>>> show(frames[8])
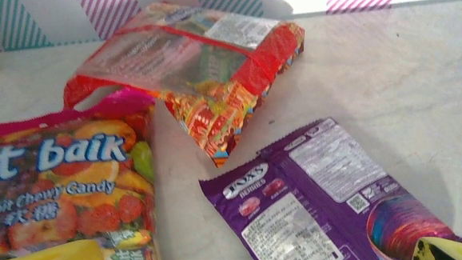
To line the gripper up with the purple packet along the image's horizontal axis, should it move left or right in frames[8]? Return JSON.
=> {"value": "right"}
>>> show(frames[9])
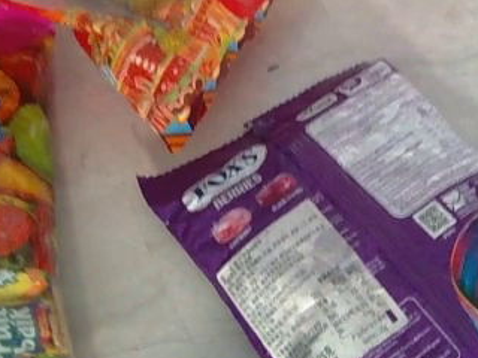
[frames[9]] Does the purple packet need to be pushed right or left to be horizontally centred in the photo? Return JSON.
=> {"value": "left"}
